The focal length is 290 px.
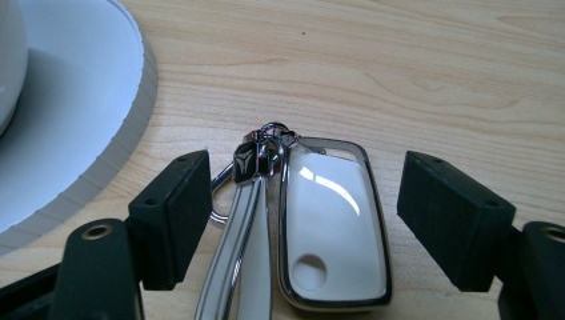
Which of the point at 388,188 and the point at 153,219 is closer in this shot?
the point at 153,219

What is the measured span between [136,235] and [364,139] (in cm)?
10.7

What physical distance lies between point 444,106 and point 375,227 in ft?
0.265

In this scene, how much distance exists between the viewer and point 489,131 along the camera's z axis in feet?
0.458

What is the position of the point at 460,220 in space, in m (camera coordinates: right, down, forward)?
(0.043, 0.015, 0.070)

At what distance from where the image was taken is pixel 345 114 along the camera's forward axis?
0.146 metres

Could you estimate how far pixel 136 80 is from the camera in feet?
0.465

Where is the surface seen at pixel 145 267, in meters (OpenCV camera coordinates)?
(-0.032, 0.025, 0.068)

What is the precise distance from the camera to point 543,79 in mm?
152

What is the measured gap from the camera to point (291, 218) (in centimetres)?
10.9

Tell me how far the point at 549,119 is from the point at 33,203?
23.6cm

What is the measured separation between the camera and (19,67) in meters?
0.115

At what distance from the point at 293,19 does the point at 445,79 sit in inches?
3.69

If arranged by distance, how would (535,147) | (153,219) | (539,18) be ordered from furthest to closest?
(539,18), (535,147), (153,219)

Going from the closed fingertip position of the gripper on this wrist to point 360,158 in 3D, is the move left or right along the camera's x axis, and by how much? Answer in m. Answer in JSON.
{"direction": "right", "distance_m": 0.024}

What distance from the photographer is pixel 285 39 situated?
16.9 centimetres

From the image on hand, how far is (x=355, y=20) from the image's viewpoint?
175 millimetres

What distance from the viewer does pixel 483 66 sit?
0.515ft

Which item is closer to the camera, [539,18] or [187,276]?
[187,276]

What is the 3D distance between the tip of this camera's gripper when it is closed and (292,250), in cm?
2.8

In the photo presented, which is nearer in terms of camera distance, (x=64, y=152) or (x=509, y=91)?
(x=64, y=152)

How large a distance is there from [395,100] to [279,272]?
10.3 cm

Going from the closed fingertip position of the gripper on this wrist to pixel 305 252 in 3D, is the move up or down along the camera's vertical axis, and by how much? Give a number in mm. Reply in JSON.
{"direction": "down", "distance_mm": 27}

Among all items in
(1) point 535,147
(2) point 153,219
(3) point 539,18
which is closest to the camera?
(2) point 153,219

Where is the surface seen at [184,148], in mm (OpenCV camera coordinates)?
(-47, -5, 140)

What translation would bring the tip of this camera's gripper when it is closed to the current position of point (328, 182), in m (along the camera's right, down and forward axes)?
(0.010, 0.002, 0.005)

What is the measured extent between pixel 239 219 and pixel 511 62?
0.168 meters
